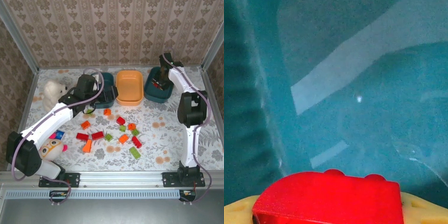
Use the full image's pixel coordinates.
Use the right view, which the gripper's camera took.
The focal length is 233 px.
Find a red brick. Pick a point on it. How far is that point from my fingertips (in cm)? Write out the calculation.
Where the fingertips would meet: at (326, 207), depth ≈ 9.3 cm
Red brick: at (330, 205), depth ≈ 7.0 cm
Forward = object depth - fingertip depth = 7.0 - 9.3 = -2.3 cm
Right of the fingertips ≈ 0.1 cm
Down from the fingertips ≈ -1.0 cm
Distance = sqrt(forward^2 + right^2 + down^2) = sqrt((-2.3)^2 + 0.1^2 + (-1.0)^2) = 2.5 cm
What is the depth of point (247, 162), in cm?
14.7
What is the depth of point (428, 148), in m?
0.145
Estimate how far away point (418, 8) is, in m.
0.131
